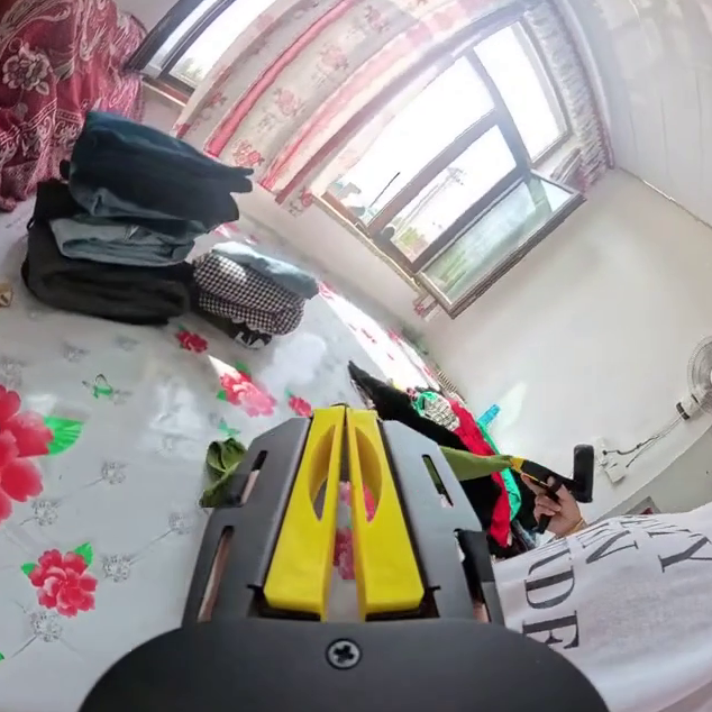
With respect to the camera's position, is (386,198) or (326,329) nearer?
(326,329)

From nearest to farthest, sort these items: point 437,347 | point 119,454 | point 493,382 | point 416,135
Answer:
point 119,454, point 416,135, point 493,382, point 437,347

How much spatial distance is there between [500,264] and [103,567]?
254.3 cm

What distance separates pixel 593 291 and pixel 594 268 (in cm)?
19.7

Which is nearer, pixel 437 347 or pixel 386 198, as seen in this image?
pixel 386 198

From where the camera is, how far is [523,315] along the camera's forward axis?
7.544 ft

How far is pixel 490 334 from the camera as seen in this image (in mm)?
2449

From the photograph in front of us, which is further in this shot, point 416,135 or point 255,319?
point 416,135

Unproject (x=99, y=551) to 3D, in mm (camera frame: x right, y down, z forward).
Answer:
(-306, 215, 244)

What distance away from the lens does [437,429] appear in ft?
3.48

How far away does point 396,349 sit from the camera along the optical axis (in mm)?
2125

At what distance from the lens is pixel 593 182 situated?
7.032 feet

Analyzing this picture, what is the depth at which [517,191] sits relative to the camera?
7.814 feet

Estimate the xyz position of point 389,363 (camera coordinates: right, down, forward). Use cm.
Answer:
(18.3, 3.7, 173.6)

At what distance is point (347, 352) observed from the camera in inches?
53.97

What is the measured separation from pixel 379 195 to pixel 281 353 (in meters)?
1.78

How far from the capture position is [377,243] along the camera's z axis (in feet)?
7.93

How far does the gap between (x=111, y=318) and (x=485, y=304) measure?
2.58 metres

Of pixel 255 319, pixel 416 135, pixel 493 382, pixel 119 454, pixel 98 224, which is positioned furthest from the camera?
pixel 493 382

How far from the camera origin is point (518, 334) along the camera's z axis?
90.41 inches

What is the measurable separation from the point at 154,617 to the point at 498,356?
2.54 metres

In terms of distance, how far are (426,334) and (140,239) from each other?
8.348 feet

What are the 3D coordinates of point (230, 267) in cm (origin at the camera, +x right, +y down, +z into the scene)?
(-28.8, -21.2, 69.5)
